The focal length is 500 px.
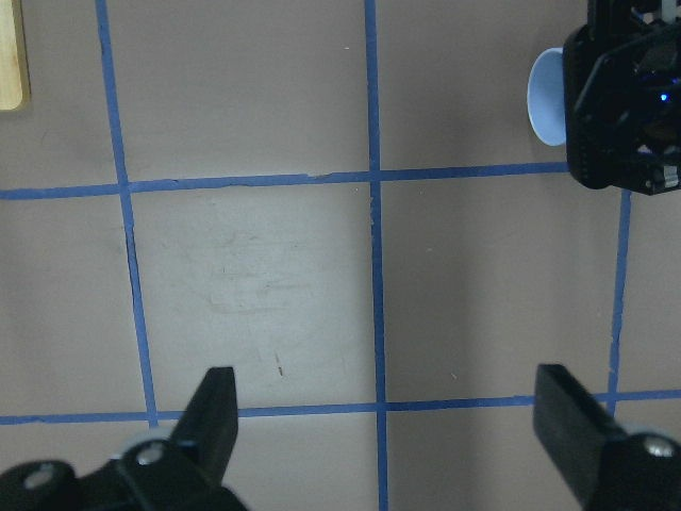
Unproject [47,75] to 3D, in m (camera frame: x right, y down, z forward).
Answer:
(-0.273, -0.162, 0.449)

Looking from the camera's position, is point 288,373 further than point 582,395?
Yes

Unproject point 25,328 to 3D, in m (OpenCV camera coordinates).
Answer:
(-0.325, 0.075, 0.497)

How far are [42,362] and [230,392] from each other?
0.467m

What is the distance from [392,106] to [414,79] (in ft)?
0.102

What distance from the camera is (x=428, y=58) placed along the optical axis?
0.447m

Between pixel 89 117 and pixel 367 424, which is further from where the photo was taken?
pixel 367 424

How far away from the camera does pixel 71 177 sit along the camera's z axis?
467mm

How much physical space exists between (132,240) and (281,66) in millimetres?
217

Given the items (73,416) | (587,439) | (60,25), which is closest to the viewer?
(587,439)

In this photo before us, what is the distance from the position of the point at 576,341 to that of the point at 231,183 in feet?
1.229

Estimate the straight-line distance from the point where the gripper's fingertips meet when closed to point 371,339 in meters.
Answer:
0.345

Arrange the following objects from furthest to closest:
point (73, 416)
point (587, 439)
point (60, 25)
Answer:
point (73, 416)
point (60, 25)
point (587, 439)

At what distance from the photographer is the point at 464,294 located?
492mm

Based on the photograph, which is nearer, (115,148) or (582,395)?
(582,395)

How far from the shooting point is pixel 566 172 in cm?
46.8

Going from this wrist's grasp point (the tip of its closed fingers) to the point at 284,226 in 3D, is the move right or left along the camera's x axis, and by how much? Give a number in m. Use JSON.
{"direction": "left", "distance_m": 0.073}

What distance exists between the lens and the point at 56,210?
0.474m

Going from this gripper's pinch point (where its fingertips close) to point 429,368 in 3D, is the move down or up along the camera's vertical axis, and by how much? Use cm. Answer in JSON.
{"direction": "down", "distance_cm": 7.9}

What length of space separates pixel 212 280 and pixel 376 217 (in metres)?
0.171

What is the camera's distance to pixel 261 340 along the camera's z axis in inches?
19.71

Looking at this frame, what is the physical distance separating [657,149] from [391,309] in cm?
27.3

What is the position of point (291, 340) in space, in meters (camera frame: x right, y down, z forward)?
(-0.058, 0.087, 0.501)

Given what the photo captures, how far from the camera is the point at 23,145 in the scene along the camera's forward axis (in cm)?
46.1

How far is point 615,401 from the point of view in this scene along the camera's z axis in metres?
0.516

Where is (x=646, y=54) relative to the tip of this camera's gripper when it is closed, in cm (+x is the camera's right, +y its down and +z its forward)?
(15.1, -14.8, 11.2)

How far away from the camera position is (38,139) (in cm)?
46.0
